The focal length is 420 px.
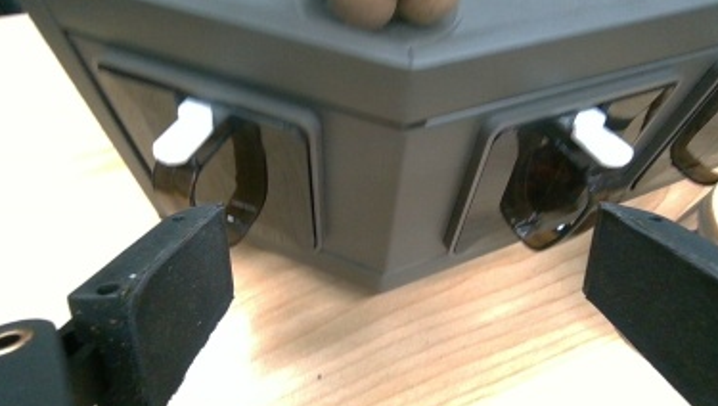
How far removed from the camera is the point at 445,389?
230mm

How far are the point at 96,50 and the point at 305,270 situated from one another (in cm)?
15.4

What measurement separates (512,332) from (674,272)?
7.50 inches

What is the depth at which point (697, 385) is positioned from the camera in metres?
0.070

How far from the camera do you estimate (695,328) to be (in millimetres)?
69

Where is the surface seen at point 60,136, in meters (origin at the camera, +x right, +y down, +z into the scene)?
(-0.200, -0.044, 0.278)

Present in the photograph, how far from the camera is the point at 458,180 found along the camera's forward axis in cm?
16.3

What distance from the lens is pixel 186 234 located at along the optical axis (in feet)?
0.260

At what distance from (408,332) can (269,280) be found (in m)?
0.087

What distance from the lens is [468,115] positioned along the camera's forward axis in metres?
0.134

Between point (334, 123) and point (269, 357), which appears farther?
point (269, 357)

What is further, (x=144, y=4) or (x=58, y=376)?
(x=144, y=4)

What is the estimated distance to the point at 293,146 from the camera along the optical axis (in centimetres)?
14.2

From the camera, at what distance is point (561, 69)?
0.135m

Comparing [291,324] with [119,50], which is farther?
[291,324]

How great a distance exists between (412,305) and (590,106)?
14.9 centimetres

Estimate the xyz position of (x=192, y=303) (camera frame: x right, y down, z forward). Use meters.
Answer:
(-0.032, 0.020, 0.081)
